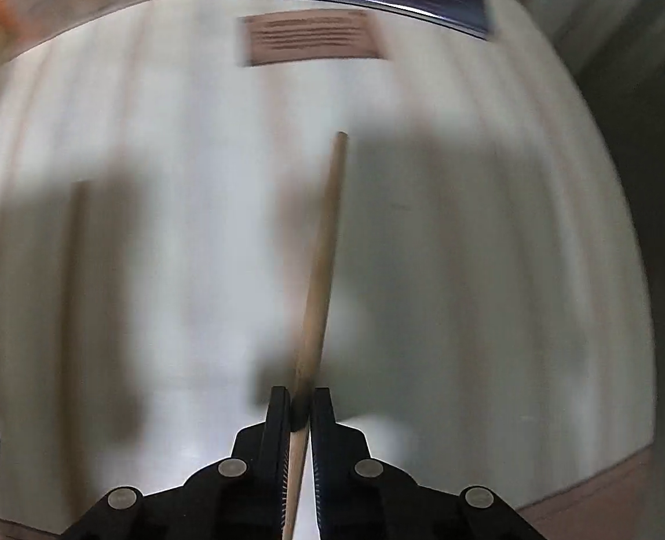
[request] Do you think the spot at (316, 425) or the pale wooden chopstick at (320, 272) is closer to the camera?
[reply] the spot at (316, 425)
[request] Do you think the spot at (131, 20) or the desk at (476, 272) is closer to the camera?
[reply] the desk at (476, 272)
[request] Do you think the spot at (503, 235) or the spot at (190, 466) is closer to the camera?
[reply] the spot at (190, 466)
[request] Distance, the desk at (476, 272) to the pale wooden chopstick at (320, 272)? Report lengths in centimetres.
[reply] 5.7 cm
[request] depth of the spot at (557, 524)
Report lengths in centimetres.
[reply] 10.3 cm
